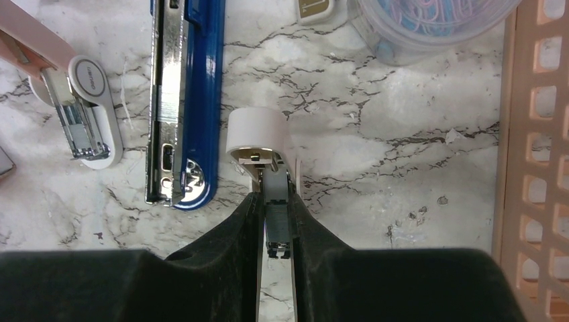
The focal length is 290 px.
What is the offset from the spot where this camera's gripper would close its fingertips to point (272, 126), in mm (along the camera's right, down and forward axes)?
(0, -32, -40)

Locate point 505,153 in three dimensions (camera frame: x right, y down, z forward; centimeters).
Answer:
(11.8, -0.5, 15.5)

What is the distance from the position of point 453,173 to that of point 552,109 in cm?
5.7

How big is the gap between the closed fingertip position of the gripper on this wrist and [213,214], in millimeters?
58

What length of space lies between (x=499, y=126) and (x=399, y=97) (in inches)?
2.20

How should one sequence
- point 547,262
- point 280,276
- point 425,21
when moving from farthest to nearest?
point 280,276
point 547,262
point 425,21

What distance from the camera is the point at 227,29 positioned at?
163 mm

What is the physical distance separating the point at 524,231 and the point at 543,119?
0.057m

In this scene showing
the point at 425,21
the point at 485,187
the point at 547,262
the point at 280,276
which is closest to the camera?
the point at 425,21

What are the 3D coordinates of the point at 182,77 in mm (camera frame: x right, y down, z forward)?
(-52, -42, 144)

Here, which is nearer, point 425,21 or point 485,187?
point 425,21

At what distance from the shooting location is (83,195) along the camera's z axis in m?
0.196

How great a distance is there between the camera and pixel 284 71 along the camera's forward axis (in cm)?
16.4

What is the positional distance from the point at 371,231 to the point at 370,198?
0.069 ft

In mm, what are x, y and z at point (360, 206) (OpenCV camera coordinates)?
(45, 26, 174)

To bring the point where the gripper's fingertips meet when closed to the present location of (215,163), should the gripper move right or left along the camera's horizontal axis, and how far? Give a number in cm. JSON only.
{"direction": "left", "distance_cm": 3.7}

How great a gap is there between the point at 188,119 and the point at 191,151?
0.024 meters

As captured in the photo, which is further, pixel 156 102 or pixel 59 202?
pixel 59 202

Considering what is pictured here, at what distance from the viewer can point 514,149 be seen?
14.8 cm

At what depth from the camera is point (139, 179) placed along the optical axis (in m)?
0.188

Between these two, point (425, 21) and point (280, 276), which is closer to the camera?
point (425, 21)

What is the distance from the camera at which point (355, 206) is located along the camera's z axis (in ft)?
0.574

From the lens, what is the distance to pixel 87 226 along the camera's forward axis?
0.200 m

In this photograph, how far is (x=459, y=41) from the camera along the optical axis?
10.2 centimetres

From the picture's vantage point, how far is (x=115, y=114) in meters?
0.181

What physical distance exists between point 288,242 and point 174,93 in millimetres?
98

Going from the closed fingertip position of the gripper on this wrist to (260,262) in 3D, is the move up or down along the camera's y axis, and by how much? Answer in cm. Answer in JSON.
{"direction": "down", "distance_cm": 2.3}
